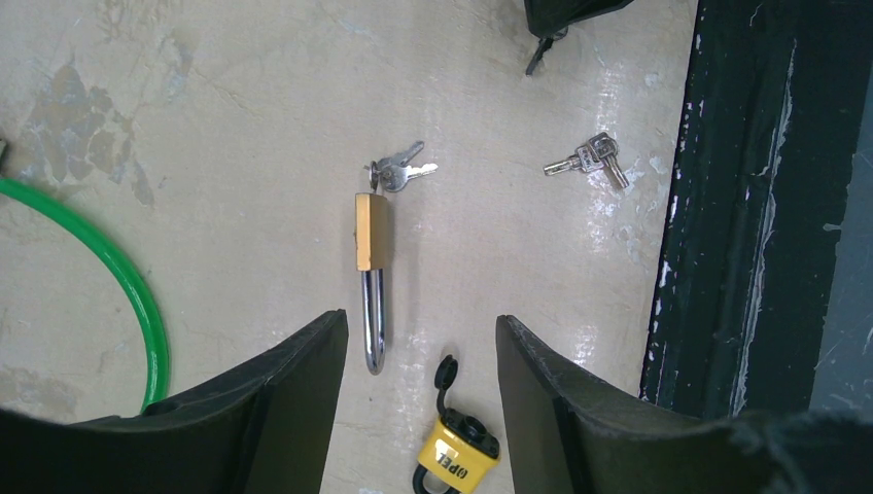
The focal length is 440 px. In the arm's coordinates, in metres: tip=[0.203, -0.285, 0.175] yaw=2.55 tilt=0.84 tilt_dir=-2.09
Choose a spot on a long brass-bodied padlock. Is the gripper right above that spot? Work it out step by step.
Long brass-bodied padlock: at (371, 203)
Spot straight below the gripper: (447, 284)
Error right in the picture: about -0.042 m
Error up in the picture: about 0.051 m
Picture right, in the arm's axes = (cos(yaw), sin(yaw)) = (cos(2.55), sin(2.55)) = (-0.830, 0.558)
Picture up, in the arm's axes = (-sin(yaw), cos(yaw)) = (-0.558, -0.830)
Move = error right * picture right + error up * picture up = -0.042 * (-0.830, 0.558) + 0.051 * (-0.558, -0.830) = (0.006, -0.066) m
New position = tip + move = (0.203, -0.285) + (0.006, -0.066) = (0.209, -0.351) m
Length of the move = sqrt(0.006^2 + (-0.066)^2) = 0.066 m
Lined up (within 0.02 m)? 0.066 >= 0.02, so no
